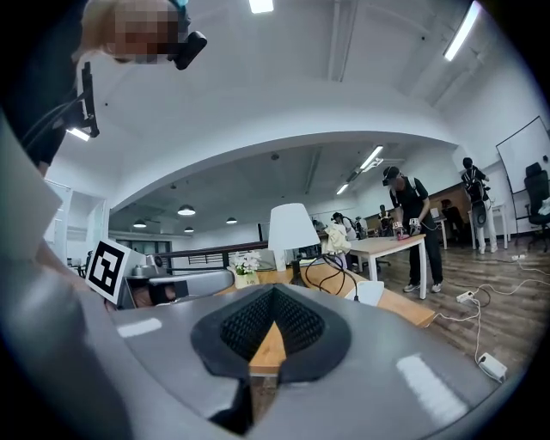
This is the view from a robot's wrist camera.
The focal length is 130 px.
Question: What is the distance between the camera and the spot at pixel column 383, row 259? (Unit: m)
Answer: 2.567 meters.

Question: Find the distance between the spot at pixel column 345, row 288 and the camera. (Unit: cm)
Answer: 43.2 centimeters.

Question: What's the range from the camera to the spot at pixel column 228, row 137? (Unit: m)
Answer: 1.425 meters.

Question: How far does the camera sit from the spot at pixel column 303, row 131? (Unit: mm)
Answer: 1317 millimeters.

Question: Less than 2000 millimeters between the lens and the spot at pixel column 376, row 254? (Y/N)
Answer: Y.

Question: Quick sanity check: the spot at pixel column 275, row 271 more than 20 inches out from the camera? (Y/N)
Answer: Y.

